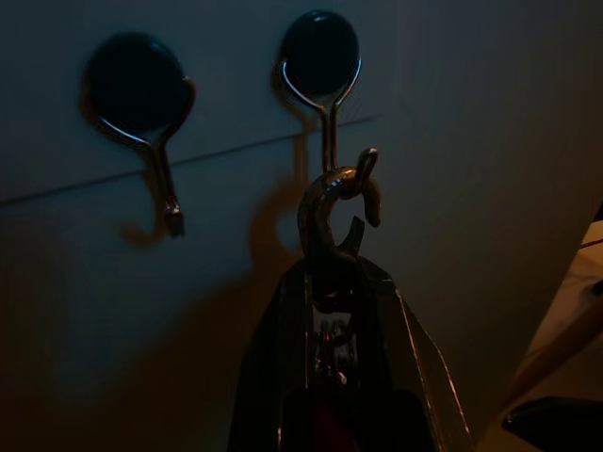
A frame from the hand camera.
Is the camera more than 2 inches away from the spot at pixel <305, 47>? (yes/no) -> Yes.
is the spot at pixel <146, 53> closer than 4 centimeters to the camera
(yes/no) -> No.
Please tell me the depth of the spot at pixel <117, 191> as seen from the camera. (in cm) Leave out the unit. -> 10.2
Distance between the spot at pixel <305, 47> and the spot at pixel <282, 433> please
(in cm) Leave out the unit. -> 9.2
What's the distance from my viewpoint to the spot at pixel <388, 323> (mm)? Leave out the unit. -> 80
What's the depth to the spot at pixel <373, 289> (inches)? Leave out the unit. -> 3.5
